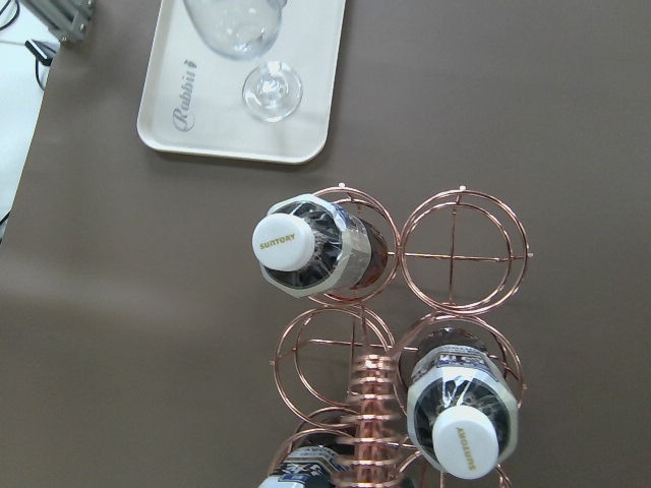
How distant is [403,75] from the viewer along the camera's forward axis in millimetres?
519

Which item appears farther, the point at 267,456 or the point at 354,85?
the point at 354,85

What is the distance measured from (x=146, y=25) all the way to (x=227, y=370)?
41.8 centimetres

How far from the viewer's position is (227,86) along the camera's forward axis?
0.543 m

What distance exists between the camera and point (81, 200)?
0.550 meters

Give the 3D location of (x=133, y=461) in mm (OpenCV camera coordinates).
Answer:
(-205, 229, 505)

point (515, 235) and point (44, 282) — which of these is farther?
point (44, 282)

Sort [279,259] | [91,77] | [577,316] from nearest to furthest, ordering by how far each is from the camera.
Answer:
1. [279,259]
2. [577,316]
3. [91,77]

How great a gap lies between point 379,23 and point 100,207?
1.251ft

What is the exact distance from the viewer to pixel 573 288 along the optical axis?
0.469 metres

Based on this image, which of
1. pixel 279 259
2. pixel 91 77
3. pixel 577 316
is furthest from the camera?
pixel 91 77

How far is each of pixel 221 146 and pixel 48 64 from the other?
37.1 cm

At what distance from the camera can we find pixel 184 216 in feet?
1.745

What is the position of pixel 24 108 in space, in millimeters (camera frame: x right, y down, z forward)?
(-445, -205, 696)

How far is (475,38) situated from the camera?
51.3 centimetres

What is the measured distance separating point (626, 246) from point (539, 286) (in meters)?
0.093

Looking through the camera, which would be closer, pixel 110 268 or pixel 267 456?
pixel 267 456

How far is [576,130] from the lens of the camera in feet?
1.598

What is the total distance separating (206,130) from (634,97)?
456 mm

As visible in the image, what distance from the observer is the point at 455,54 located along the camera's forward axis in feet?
1.686

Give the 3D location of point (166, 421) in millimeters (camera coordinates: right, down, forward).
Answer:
(-171, 187, 505)

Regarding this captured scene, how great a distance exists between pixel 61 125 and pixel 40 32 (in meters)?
0.254

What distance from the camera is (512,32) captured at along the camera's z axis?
0.508 metres
